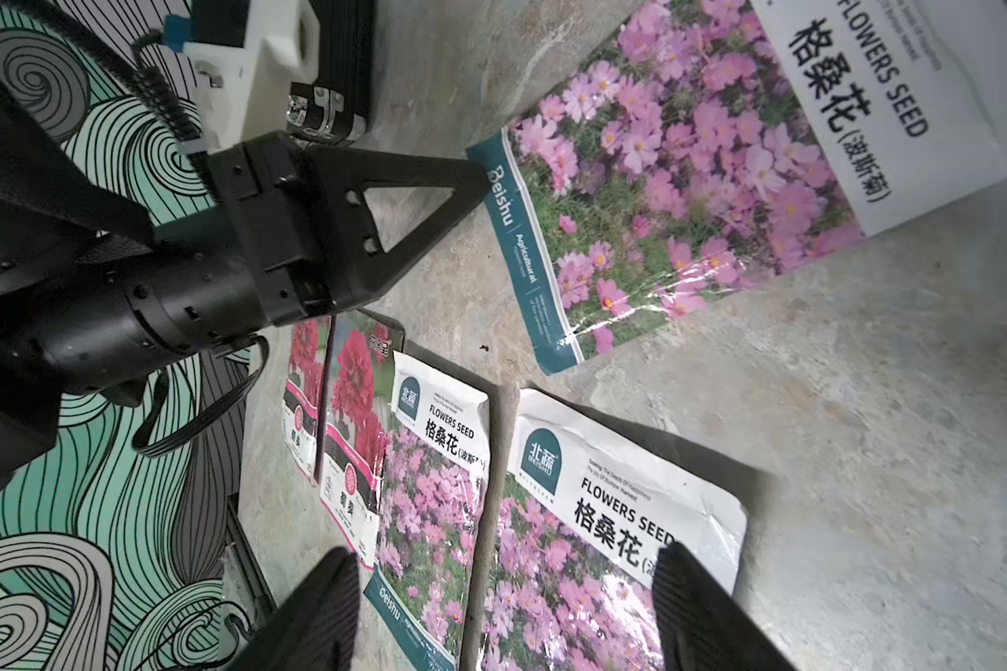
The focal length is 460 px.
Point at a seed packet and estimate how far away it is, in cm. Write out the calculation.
Location: (439, 456)
Edges: (410, 661), (446, 374)
Size in the image = sqrt((446 - 410)^2 + (661 - 374)^2) = 289 px
Real size: about 17.1 cm
Distance = focal length * real size / size in the image = 460 * 17.1 / 289 = 27.2 cm
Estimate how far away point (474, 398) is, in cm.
25.0
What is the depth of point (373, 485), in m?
0.334
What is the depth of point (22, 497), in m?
0.561
